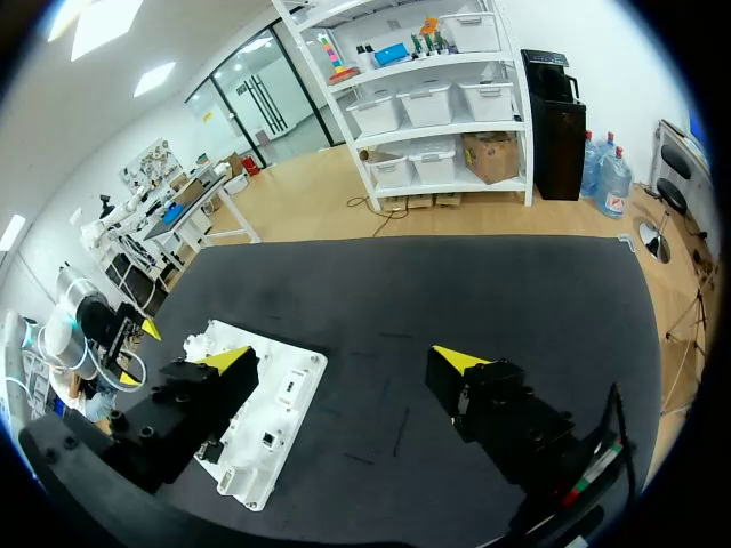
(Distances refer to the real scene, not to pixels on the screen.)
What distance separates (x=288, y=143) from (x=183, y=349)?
3510 mm

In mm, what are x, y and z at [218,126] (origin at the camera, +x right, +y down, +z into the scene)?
(-2256, -2385, 3097)

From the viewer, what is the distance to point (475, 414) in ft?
0.214

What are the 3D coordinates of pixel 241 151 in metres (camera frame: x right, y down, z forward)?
(-1.881, -1.971, 3.444)

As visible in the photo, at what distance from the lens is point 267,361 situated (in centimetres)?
32.8

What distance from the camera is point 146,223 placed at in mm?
1950

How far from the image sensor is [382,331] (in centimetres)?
30.1

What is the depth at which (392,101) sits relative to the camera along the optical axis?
1.149 m

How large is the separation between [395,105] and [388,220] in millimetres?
766

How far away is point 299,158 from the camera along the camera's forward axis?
3358 millimetres

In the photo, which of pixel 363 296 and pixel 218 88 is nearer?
pixel 363 296

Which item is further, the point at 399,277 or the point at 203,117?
the point at 203,117

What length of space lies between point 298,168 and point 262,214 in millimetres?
988

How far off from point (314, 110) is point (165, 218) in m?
2.291

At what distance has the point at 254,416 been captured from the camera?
0.269 m

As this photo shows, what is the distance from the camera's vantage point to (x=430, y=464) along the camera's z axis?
17.2cm

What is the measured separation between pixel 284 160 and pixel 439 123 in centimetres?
303.7

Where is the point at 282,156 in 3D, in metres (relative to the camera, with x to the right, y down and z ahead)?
(-1.106, -1.748, 3.426)

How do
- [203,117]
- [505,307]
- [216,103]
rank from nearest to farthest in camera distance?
[505,307] → [216,103] → [203,117]

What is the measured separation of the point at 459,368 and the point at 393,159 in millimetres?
1587

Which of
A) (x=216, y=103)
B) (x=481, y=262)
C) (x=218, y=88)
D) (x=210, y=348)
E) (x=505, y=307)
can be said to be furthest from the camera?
(x=216, y=103)

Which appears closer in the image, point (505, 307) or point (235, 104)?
point (505, 307)

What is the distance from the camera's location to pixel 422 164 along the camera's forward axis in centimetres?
137.5
